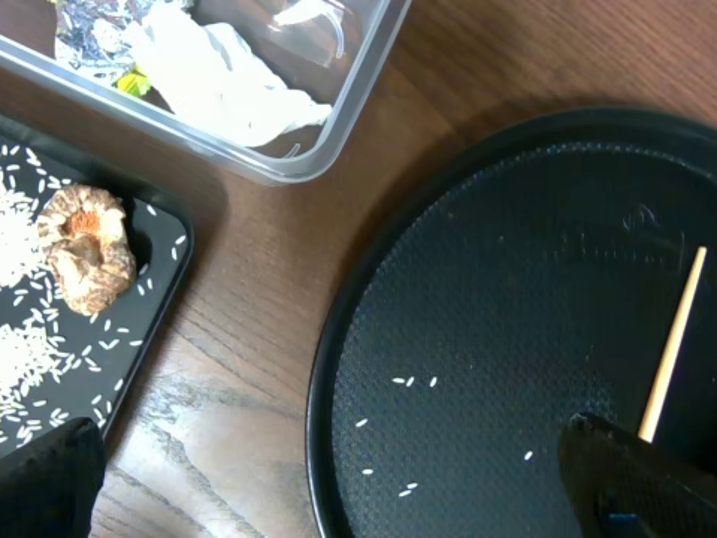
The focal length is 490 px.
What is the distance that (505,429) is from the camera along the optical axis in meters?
0.290

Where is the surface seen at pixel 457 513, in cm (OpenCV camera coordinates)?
(5.8, 14.3, 28.5)

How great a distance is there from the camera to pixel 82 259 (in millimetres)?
233

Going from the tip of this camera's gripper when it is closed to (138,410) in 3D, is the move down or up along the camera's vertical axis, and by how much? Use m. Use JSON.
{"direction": "down", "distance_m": 0.043}

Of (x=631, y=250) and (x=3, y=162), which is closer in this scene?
(x=3, y=162)

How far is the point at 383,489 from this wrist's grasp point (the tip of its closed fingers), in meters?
0.205

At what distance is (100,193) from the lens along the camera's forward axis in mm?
240

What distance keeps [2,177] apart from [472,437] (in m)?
0.296

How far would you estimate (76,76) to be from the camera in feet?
0.810

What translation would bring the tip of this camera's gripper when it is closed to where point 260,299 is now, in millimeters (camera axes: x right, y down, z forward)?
(-49, -17, 174)

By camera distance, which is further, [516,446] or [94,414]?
[516,446]

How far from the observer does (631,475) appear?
7.6 cm

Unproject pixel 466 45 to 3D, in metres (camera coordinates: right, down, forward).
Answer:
(0.064, -0.133, 0.291)

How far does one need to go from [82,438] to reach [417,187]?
0.749ft

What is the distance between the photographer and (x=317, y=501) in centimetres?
26.5

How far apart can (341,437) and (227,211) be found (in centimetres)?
14.1

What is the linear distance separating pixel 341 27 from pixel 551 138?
0.140 meters

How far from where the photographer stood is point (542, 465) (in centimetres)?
29.4

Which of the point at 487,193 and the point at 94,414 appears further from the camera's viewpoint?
the point at 487,193

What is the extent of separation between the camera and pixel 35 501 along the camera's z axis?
72mm

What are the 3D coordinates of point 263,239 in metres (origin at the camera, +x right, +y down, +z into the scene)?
(-0.053, -0.016, 0.270)

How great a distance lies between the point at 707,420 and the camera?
0.313 metres

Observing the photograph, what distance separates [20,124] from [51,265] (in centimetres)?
7.9

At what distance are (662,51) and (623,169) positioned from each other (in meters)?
0.083

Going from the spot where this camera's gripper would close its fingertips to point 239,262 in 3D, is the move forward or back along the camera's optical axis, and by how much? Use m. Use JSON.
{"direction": "forward", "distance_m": 0.172}
